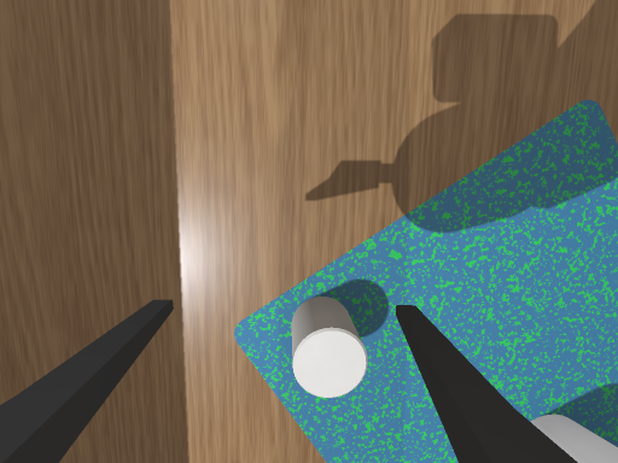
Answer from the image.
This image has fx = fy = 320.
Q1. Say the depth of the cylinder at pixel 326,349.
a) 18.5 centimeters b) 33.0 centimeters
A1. a

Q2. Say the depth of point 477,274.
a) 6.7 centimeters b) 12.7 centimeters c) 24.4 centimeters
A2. c

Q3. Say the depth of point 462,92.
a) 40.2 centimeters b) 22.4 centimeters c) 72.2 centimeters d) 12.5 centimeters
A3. b

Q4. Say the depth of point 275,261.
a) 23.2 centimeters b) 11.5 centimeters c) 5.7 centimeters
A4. a

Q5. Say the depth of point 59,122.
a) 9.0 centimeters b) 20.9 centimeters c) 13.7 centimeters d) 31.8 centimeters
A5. b

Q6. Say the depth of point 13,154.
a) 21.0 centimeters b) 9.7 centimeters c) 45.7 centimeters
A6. a

